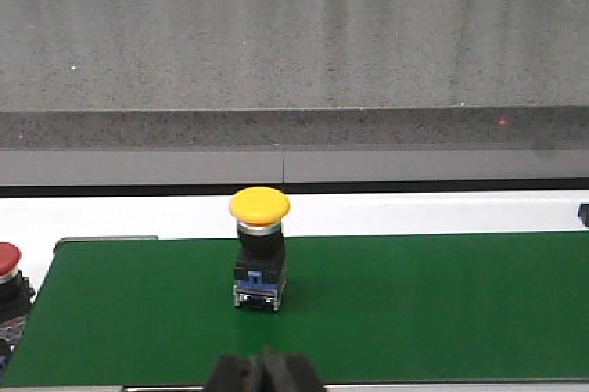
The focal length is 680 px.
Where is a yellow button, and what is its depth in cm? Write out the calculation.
Position in the image: (257, 205)
Endpoints: (229, 206), (288, 206)
Span in the image = 288 − 229 = 59 px
Physical span ≈ 3.6 cm
Distance from the camera = focal length × physical span / span in the image = 680 × 3.6 / 59 = 41.5 cm
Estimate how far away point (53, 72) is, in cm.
74.0
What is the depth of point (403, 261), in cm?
48.7
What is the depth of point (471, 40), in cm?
78.4
